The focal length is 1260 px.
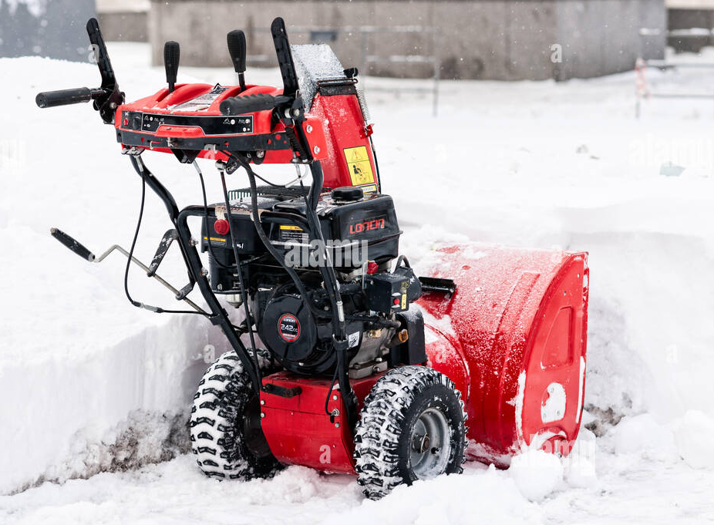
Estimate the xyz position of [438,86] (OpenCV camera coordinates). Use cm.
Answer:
(112, -242, 1739)

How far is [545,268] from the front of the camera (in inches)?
229

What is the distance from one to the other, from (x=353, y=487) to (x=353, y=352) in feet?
1.95

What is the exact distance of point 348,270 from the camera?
17.1 ft

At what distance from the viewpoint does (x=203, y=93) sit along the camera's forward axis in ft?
16.5

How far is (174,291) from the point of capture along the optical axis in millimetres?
5309

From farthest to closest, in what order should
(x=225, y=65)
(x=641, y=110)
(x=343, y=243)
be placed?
(x=225, y=65)
(x=641, y=110)
(x=343, y=243)

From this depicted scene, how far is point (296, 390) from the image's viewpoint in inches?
208

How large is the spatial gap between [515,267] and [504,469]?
3.08 feet

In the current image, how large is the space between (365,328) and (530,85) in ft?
40.5

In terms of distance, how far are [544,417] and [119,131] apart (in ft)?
7.74

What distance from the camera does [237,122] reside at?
466 centimetres

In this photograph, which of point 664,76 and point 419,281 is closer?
point 419,281

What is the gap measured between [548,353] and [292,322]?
52.9 inches

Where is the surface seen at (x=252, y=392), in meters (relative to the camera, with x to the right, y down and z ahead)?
(-0.47, 0.58, 5.59)

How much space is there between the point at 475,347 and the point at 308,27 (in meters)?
13.6

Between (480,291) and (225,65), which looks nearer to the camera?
(480,291)

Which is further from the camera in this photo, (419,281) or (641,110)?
(641,110)

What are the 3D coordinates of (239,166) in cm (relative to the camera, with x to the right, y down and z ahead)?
(-46, -37, 489)

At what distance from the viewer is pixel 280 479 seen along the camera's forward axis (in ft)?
18.0

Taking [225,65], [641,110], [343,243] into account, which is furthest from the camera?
[225,65]

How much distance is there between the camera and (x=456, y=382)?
571cm

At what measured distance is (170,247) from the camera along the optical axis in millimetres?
6606
